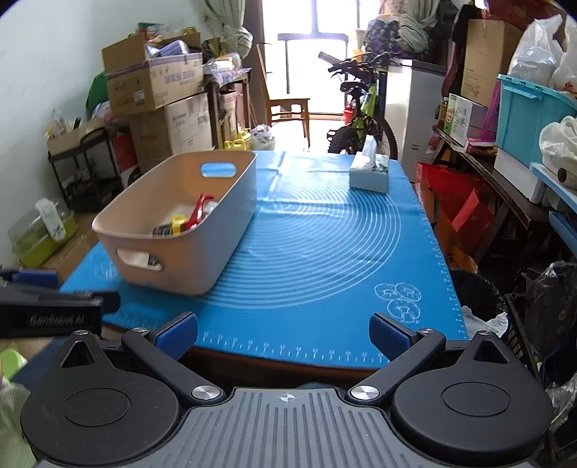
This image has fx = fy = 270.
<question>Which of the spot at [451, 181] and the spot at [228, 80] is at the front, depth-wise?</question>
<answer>The spot at [451, 181] is closer.</answer>
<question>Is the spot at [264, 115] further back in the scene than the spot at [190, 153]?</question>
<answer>Yep</answer>
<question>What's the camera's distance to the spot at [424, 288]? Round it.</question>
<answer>About 0.4 m from the camera.</answer>
